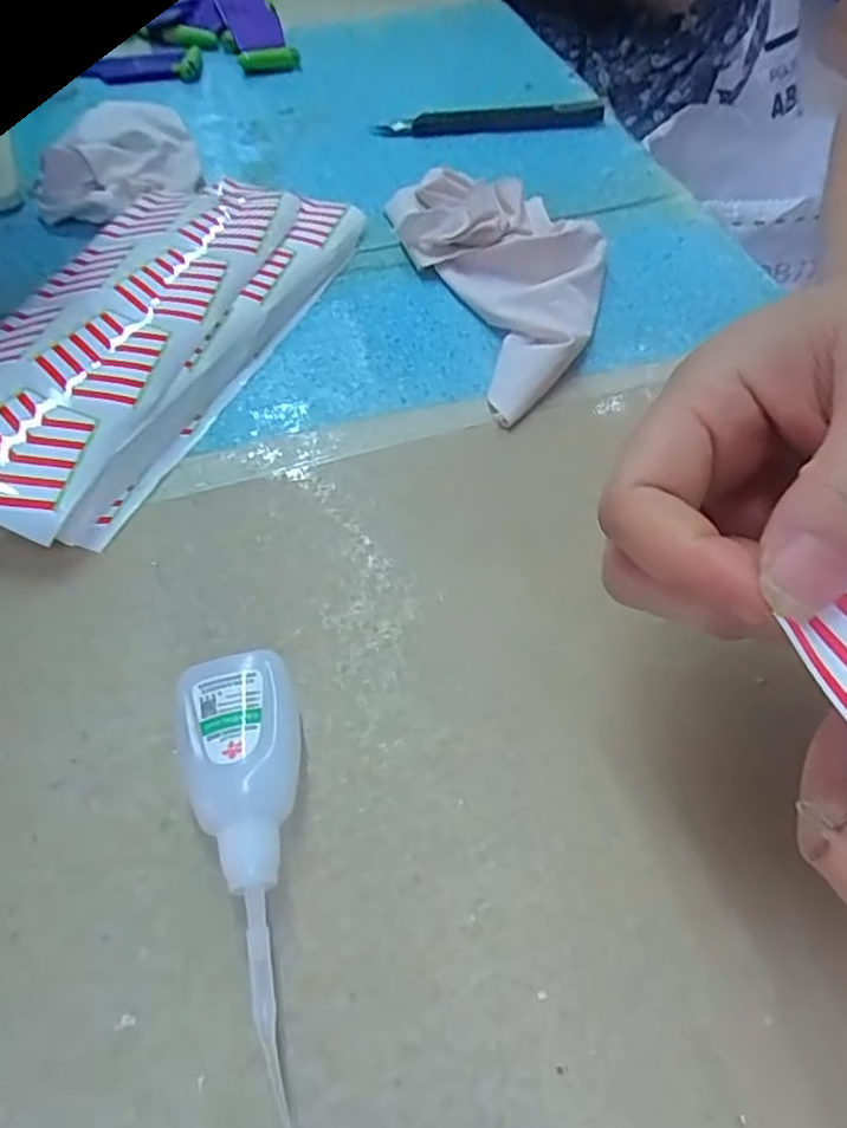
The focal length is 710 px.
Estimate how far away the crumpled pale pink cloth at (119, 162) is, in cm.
40.5
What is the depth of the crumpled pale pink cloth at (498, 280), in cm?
34.0
